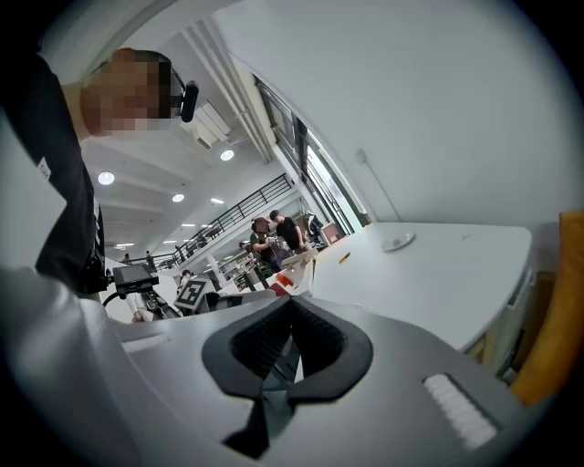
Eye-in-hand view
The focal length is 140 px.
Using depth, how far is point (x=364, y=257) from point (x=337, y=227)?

approximately 319.2 cm

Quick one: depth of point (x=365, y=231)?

approximately 100.3 cm

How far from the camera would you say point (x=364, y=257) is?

approximately 58.3 cm

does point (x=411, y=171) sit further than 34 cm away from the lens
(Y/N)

Y

